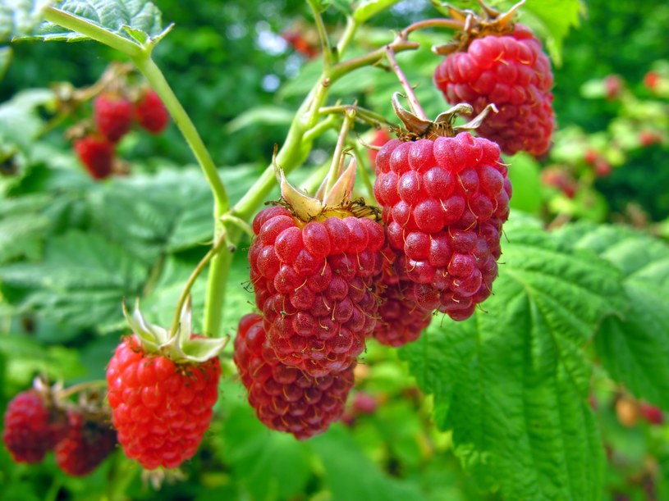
Judging by the image, how wide do you think the ripe red raspberry located at x=445, y=217 is? (Unit: centimetres) Number only.
=> 1.6
Okay, and how long is the ripe red raspberry located at x=445, y=217? (Unit: centimetres) Number only.
=> 2.4
I want to know how far the ripe red raspberry located at x=445, y=217 is from the camera. (Unit: centimetres) Number only.
=> 11.5
